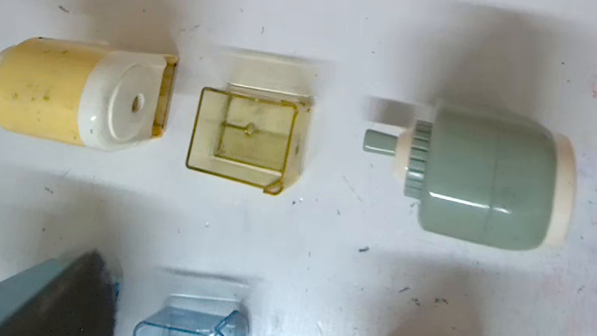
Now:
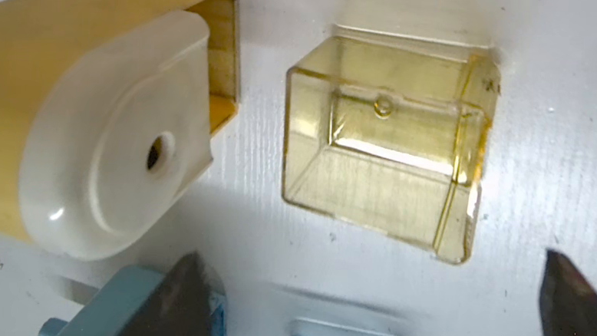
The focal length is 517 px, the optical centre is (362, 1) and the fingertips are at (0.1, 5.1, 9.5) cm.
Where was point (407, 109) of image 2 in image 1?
[262, 133]
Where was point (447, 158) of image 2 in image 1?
[281, 162]
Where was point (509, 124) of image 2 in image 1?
[315, 141]
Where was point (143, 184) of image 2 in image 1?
[128, 118]
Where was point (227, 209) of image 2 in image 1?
[138, 210]
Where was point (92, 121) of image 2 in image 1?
[118, 73]
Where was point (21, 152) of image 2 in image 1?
[86, 79]
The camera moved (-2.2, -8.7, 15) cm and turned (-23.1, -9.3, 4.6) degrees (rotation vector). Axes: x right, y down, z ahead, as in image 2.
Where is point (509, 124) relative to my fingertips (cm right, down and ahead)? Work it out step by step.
Match in image 1: (315, 141)
Lens distortion: small
Corrected for the turn = (315, 141) rotated by (23.1, 9.3, -4.6) degrees = (403, -72)
Shift in y = -72 − 124 = -196 px
Pixels from centre = -72 − 1 = -73 px
Depth = (focal length × move down − pixels from centre × move ahead) ÷ shift = (517 × (-8.7) − (-73) × 15) ÷ (-196) = (-4497.9 − (-1095)) ÷ (-196) = -3402.9 ÷ (-196) = 17.4 cm
Right of the camera ≈ 4.9 cm
Down from the camera ≈ 3.9 cm
From the fingertips = (right, down, depth) − fingertips = (4.9, 3.9, 17.4) − (0.1, 5.1, 9.5) = (4.8, -1.2, 7.9) cm
If I closed now, would that point be between the fingertips? no
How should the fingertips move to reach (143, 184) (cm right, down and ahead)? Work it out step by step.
Match in image 1: (128, 118)
Lens distortion: small
Corrected for the turn = (128, 118) rotated by (23.1, 9.3, -4.6) degrees = (227, -80)
Shift in y = -80 − 184 = -264 px
Pixels from centre = -80 − 1 = -81 px
Depth = (focal length × move down − pixels from centre × move ahead) ÷ shift = (517 × (-8.7) − (-81) × 15) ÷ (-264) = (-4497.9 − (-1215)) ÷ (-264) = -3282.9 ÷ (-264) = 12.4 cm
Right of the camera ≈ -5.3 cm
Down from the camera ≈ 4.1 cm
From the fingertips = (right, down, depth) − fingertips = (-5.3, 4.1, 12.4) − (0.1, 5.1, 9.5) = (-5.4, -1.0, 2.9) cm
If I closed now, would that point be between the fingertips? no
